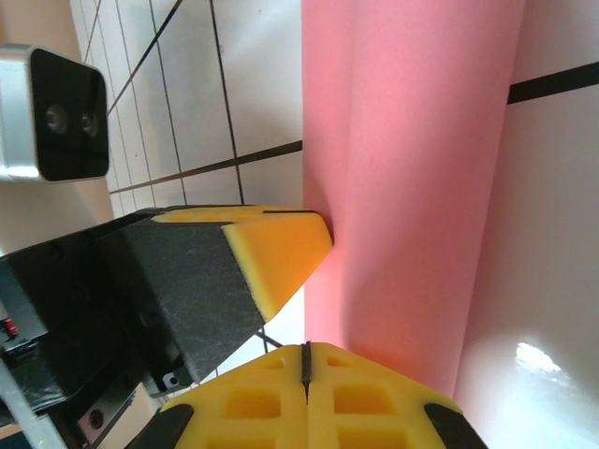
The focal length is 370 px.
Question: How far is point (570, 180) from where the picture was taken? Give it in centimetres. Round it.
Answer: 7

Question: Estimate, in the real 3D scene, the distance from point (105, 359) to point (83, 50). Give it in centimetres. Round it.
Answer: 60

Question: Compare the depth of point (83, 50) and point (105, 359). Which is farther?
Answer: point (83, 50)

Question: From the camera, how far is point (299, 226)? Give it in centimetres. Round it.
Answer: 13

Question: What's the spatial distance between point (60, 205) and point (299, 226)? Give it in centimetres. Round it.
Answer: 9

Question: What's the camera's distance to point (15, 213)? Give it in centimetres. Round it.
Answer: 12

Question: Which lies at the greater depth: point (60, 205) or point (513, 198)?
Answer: point (60, 205)

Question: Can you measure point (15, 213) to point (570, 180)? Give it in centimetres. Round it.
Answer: 16

